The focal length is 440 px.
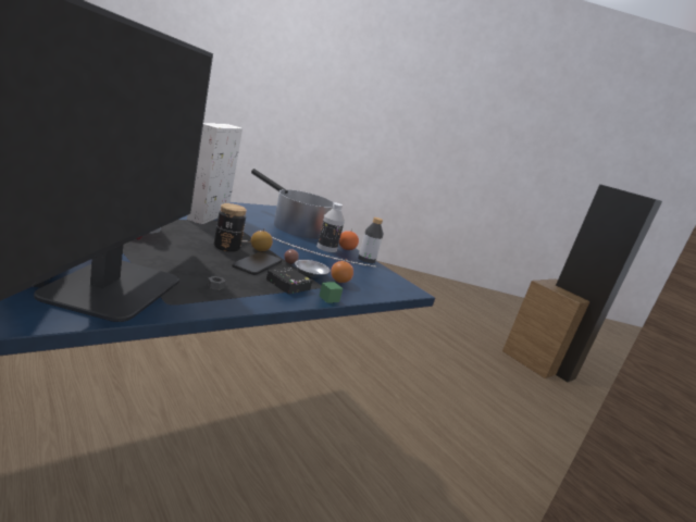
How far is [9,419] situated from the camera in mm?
1458

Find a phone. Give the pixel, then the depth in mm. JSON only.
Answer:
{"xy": [256, 263], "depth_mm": 1113}

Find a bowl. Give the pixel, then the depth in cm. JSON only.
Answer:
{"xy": [311, 268], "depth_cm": 118.8}

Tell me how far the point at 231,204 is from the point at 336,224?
0.339 m

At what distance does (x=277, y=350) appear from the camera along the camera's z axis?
226.1 centimetres

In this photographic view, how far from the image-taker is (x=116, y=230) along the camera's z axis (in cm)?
77.9

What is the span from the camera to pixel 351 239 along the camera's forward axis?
141.9 centimetres

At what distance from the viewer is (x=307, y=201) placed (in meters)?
1.617

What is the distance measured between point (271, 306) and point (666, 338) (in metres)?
1.161

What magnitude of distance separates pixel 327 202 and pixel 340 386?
0.968 m

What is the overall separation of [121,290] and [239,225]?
1.286ft

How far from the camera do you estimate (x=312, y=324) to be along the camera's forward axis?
2.626 metres

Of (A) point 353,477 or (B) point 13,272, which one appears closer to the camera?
(B) point 13,272

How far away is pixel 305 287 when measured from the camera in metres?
1.044

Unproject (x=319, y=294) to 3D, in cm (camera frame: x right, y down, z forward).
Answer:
(-7.0, 8.0, 105.5)

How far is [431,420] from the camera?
6.673 feet

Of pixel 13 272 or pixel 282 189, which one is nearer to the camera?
pixel 13 272

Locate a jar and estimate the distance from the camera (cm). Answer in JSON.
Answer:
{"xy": [230, 227], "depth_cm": 113.7}

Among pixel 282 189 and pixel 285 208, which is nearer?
pixel 285 208

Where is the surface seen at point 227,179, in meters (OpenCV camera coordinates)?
(-0.389, -0.263, 1.414)

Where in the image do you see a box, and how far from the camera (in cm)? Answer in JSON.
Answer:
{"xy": [214, 171], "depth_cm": 130.2}
